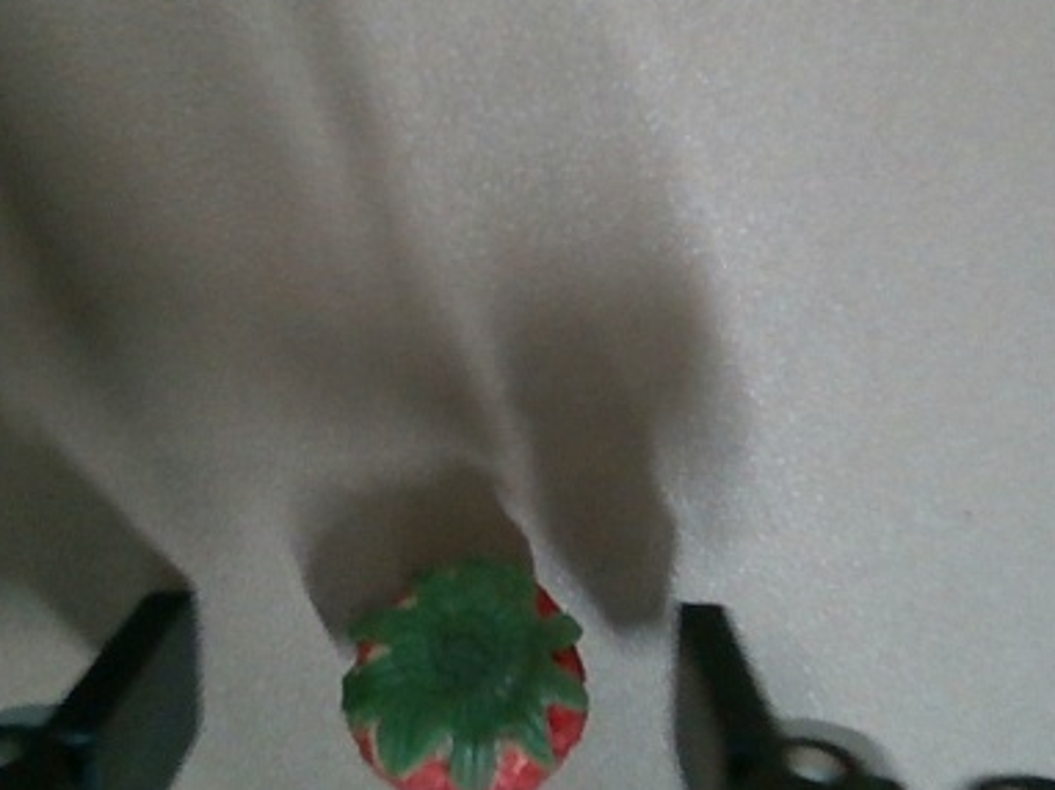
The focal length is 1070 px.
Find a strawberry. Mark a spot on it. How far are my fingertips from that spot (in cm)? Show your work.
Where the fingertips would meet: pixel (435, 684), depth ≈ 16.4 cm
Strawberry: pixel (468, 680), depth ≈ 13.5 cm
Ahead = object depth − fingertip depth = 13.5 − 16.4 = -2.9 cm
Right of the fingertips ≈ 0.6 cm
Down from the fingertips ≈ -1.2 cm
Straight-line distance = √(ahead² + right² + down²) = √((-2.9)² + 0.6² + (-1.2)²) = 3.2 cm
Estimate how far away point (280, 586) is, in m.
0.15
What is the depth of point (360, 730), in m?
0.14
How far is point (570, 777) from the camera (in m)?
0.17
